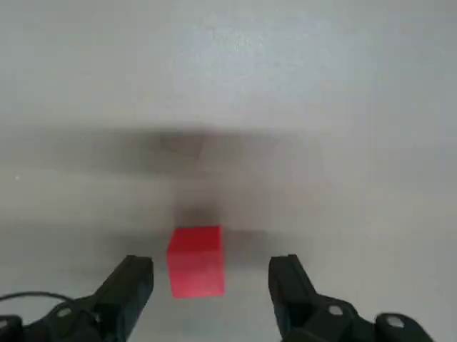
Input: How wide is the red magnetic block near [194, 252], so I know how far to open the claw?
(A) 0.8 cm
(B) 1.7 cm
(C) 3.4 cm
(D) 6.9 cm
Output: C
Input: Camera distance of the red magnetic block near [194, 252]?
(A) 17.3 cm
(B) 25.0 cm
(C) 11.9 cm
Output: A
